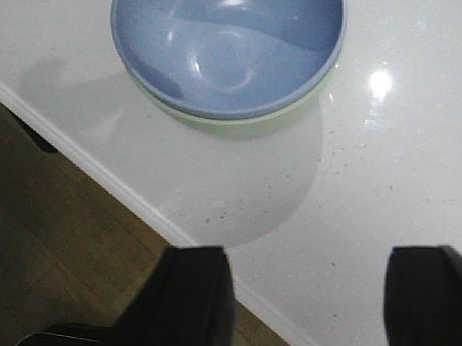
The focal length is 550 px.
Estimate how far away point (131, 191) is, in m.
0.344
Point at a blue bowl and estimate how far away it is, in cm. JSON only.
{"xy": [228, 20], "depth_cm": 37.3}
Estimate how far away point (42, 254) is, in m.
1.093
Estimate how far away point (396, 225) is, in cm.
33.3
